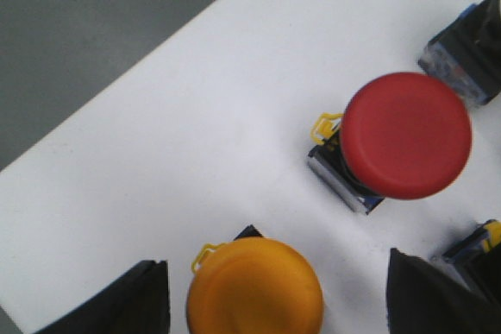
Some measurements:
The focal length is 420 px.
How far back from the lens is the yellow button near (255, 305)?
(A) 117 millimetres
(B) 502 millimetres
(C) 242 millimetres
Answer:
A
What's the minimum gripper opening that fits around the red button near (405, 124)?
(A) 82 millimetres
(B) 181 millimetres
(C) 37 millimetres
(D) 397 millimetres
Answer:
C
How far apart, point to point, are the red button near (405, 124) and the yellow button near (255, 305)?
(A) 67 millimetres
(B) 129 millimetres
Answer:
A
